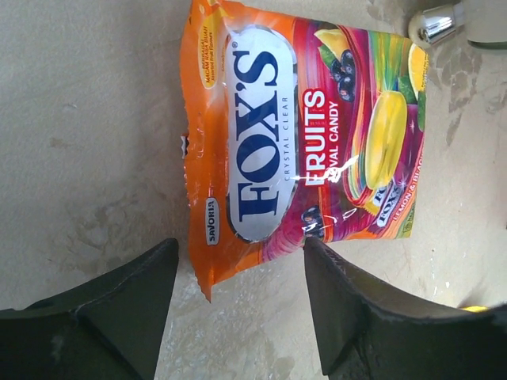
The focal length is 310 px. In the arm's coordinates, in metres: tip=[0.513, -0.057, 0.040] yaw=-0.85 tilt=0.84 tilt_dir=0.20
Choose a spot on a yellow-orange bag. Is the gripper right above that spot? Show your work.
Yellow-orange bag: pixel (305, 108)
Where the gripper would land: (240, 244)
Offset right in the picture ≈ 0.027 m
Offset up in the picture ≈ 0.063 m
Picture right, in the arm's axes = (cos(yaw), sin(yaw)) = (cos(-0.85), sin(-0.85)) = (0.660, -0.751)
Picture up, in the arm's axes = (-sin(yaw), cos(yaw)) = (0.751, 0.660)
Move = offset right × picture right + offset up × picture up = 0.027 × (0.660, -0.751) + 0.063 × (0.751, 0.660) = (0.065, 0.021) m
Target = tip + move = (0.513, -0.057) + (0.065, 0.021) = (0.578, -0.036) m
Length of the move = √(0.065² + 0.021²) = 0.068 m
Lined up (within 0.02 m)? 0.068 ≥ 0.02, so no
